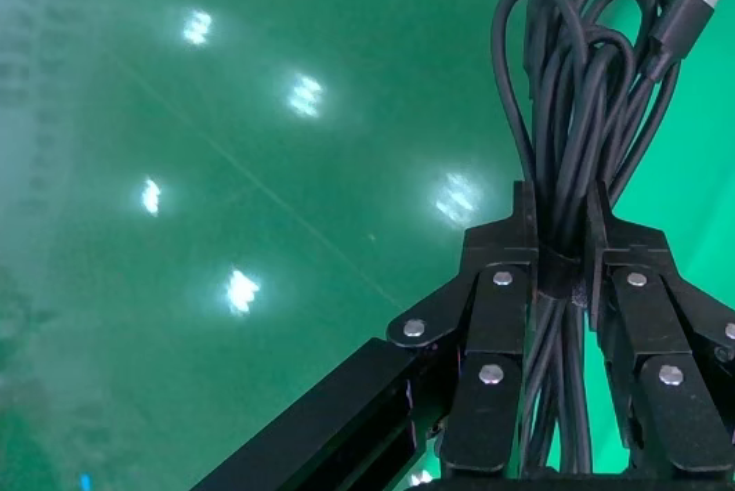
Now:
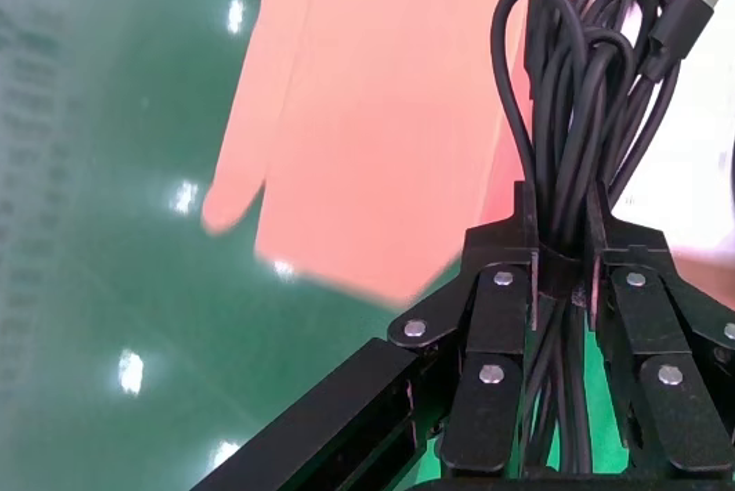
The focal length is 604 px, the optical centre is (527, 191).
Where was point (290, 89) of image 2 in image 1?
out of view
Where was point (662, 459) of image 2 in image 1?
on the gripper
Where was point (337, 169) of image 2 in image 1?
out of view
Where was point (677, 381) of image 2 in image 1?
on the gripper
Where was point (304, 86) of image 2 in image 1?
out of view
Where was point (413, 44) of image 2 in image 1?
out of view
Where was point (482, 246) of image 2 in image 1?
on the gripper
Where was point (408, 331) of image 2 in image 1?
on the gripper
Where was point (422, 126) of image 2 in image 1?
out of view
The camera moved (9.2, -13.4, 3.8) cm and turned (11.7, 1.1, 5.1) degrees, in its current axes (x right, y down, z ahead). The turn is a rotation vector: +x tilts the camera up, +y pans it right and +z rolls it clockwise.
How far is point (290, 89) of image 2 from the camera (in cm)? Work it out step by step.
Match in image 1: out of view, so can't triangulate
Depth: about 39.5 cm
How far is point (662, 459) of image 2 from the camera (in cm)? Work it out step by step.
Match in image 1: it moves with the camera, so can't triangulate
Depth: about 8.1 cm
